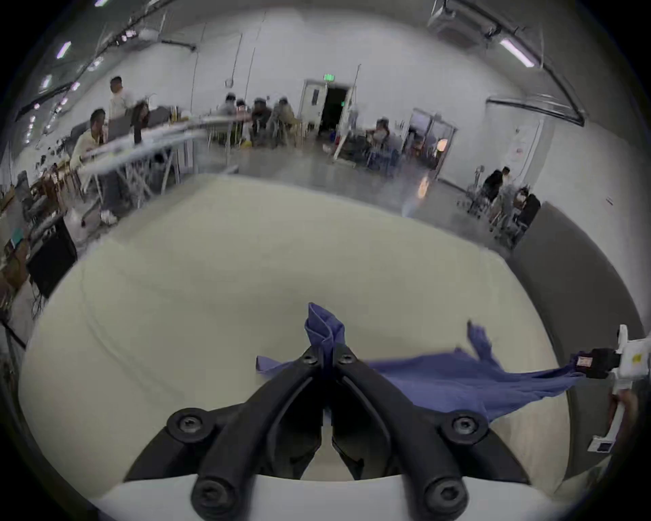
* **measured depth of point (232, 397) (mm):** 235
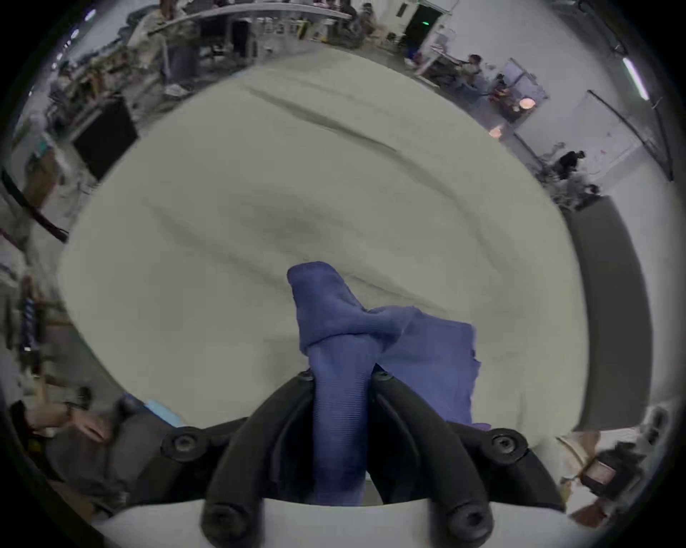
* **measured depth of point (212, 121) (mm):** 289
